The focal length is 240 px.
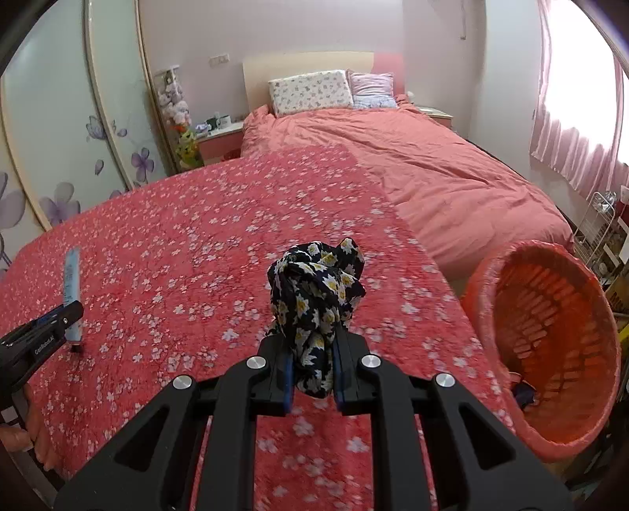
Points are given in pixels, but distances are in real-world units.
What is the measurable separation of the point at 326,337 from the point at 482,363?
137 mm

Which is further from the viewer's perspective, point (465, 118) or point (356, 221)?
point (465, 118)

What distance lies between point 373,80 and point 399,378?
90.31 inches

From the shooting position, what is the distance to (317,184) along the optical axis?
0.323m

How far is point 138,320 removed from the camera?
0.180 m

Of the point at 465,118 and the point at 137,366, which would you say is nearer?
the point at 137,366

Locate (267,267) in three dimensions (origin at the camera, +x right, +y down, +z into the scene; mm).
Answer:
(-44, 10, 220)

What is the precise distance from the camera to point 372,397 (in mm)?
62

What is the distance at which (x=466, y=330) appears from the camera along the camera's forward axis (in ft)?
0.512

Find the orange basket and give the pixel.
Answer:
(590, 425)

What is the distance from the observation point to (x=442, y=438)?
0.044 m

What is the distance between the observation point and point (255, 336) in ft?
0.557

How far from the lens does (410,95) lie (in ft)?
6.057

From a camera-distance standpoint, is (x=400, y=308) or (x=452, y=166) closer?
(x=400, y=308)

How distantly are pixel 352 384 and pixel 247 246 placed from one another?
200 mm

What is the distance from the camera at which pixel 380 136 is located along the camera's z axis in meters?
1.206

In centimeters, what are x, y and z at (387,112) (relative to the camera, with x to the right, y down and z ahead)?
(57.2, -113.2, 160.0)

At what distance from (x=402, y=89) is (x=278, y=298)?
246.6 cm
